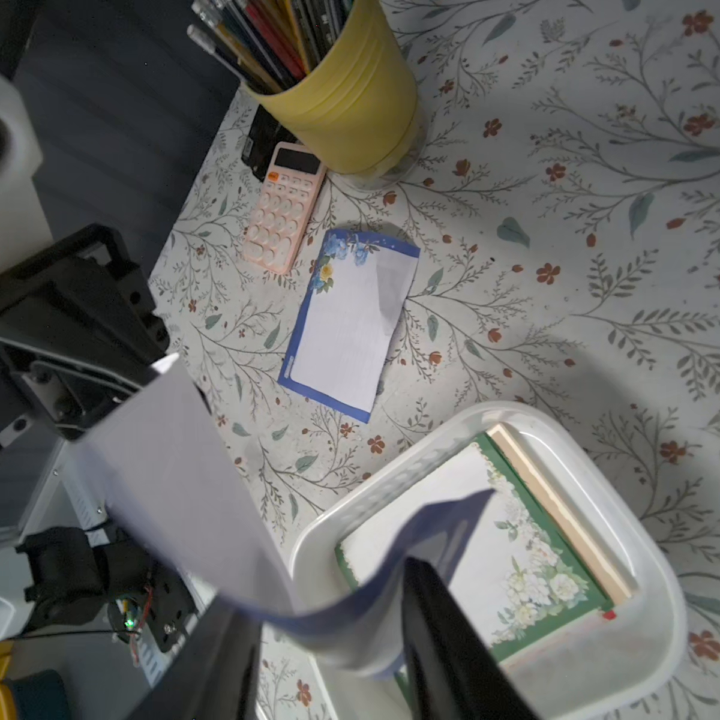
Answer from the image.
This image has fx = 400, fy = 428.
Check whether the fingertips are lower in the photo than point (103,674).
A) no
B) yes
A
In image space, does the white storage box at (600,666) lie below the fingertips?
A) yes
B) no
A
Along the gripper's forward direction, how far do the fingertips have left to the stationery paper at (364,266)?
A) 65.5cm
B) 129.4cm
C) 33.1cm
C
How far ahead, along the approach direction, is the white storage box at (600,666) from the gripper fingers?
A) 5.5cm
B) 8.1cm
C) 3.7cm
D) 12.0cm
B
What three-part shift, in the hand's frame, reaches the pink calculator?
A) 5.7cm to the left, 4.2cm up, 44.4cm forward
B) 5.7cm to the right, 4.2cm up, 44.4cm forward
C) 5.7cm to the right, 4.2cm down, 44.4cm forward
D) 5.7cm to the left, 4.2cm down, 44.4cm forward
A
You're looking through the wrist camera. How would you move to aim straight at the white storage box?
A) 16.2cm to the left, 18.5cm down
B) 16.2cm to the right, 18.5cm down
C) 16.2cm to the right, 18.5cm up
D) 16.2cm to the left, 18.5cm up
B
